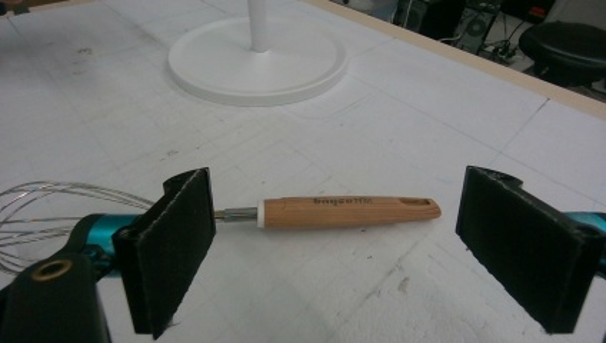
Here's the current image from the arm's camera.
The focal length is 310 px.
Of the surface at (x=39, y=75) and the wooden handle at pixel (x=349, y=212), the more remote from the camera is the surface at (x=39, y=75).
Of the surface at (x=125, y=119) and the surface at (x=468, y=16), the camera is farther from the surface at (x=468, y=16).
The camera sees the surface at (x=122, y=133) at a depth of 27 cm.
